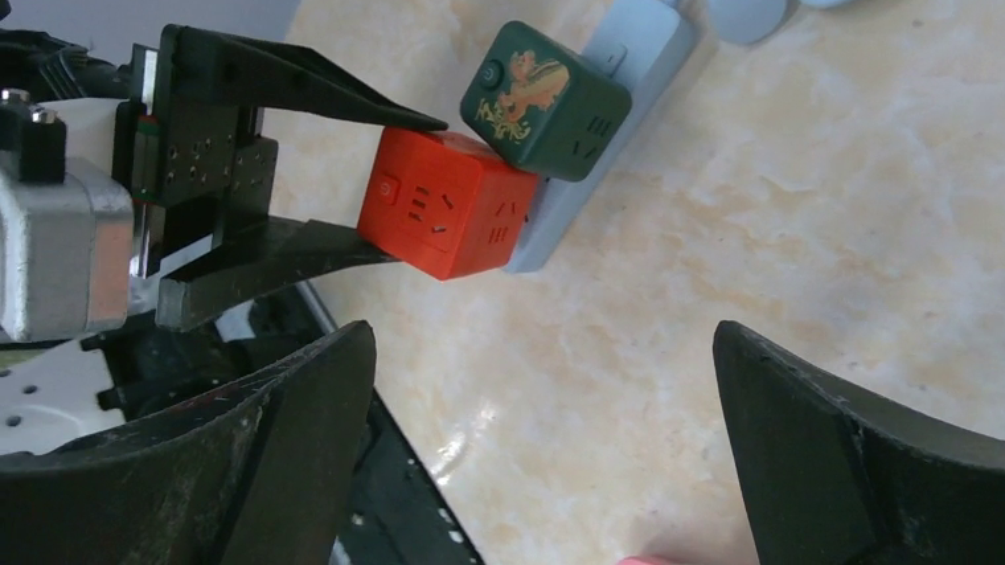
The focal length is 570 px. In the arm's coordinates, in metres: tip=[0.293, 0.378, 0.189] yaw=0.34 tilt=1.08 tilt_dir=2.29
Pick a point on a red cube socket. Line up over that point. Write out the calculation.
Red cube socket: pixel (446, 204)
Where the gripper would land: (742, 317)
Offset right in the image ~ -0.100 m
Offset up in the image ~ 0.051 m
Image right, in the arm's axes = (cos(yaw), sin(yaw)) = (cos(0.34), sin(0.34)) = (0.943, 0.333)
Image up, in the arm's axes = (-sin(yaw), cos(yaw)) = (-0.333, 0.943)
Move = offset right * image right + offset up * image up = -0.100 * (0.943, 0.333) + 0.051 * (-0.333, 0.943) = (-0.111, 0.015) m
New position = tip + move = (0.293, 0.378) + (-0.111, 0.015) = (0.182, 0.393) m
Distance to move = sqrt((-0.111)**2 + 0.015**2) = 0.112 m
Already lined up (within 0.02 m)? 0.112 >= 0.02, so no
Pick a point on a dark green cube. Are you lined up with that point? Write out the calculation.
Dark green cube: pixel (542, 107)
Where the gripper would land: (742, 317)
Offset right in the image ~ -0.061 m
Offset up in the image ~ 0.095 m
Image right, in the arm's axes = (cos(yaw), sin(yaw)) = (cos(0.34), sin(0.34)) = (0.943, 0.333)
Image up, in the arm's axes = (-sin(yaw), cos(yaw)) = (-0.333, 0.943)
Move = offset right * image right + offset up * image up = -0.061 * (0.943, 0.333) + 0.095 * (-0.333, 0.943) = (-0.089, 0.069) m
New position = tip + move = (0.293, 0.378) + (-0.089, 0.069) = (0.204, 0.447) m
Distance to move = sqrt((-0.089)**2 + 0.069**2) = 0.113 m
Lined up (within 0.02 m)? 0.113 >= 0.02, so no
